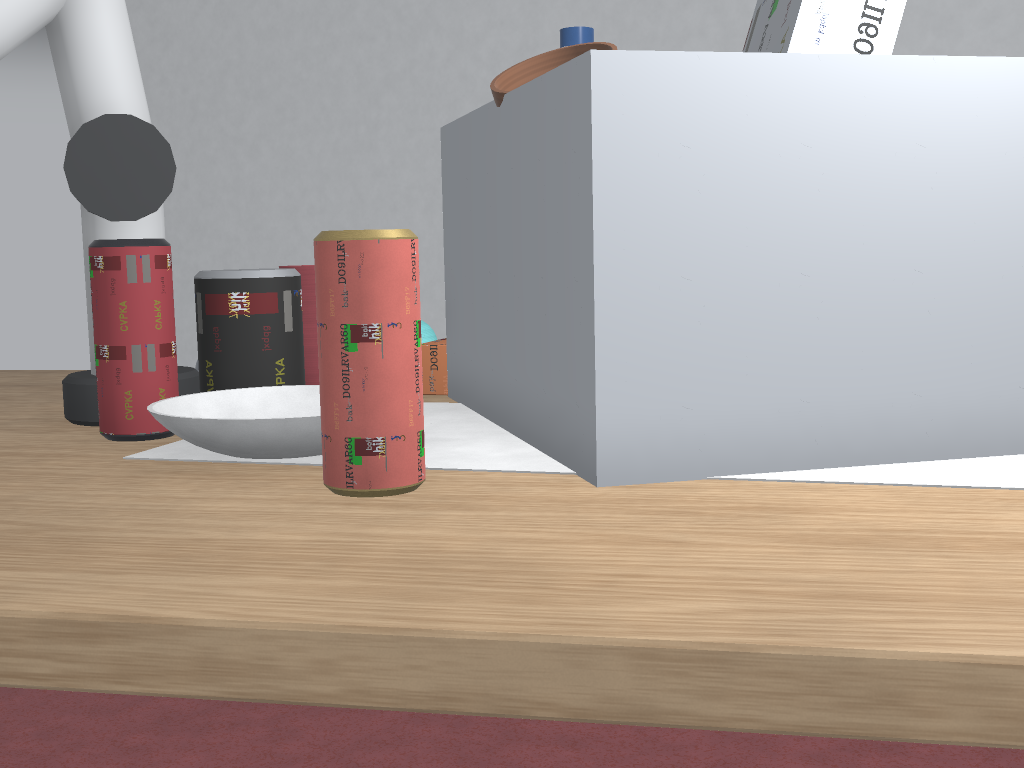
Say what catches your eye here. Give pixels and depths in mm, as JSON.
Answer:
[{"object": "can", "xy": [249, 328], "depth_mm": 831}]

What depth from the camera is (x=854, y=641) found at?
380 millimetres

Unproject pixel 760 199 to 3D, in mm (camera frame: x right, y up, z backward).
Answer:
(129, 96, -631)

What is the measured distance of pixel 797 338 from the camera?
2.116 feet

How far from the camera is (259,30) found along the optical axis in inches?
220.70

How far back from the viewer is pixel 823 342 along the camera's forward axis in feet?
2.129

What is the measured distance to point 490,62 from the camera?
501.6 cm

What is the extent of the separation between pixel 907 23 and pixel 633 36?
103.1 centimetres

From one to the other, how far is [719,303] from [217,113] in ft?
18.098

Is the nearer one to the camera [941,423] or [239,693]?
[239,693]

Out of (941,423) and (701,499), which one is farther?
(941,423)

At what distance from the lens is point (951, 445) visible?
67.5 centimetres

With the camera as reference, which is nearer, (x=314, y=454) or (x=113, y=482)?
(x=113, y=482)

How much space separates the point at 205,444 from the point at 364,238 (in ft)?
0.624

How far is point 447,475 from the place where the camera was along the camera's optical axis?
0.667 meters

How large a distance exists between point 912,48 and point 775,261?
153.94 inches

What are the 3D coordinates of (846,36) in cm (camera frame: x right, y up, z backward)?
(19.0, 19.8, -69.2)

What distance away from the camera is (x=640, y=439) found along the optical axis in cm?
62.9
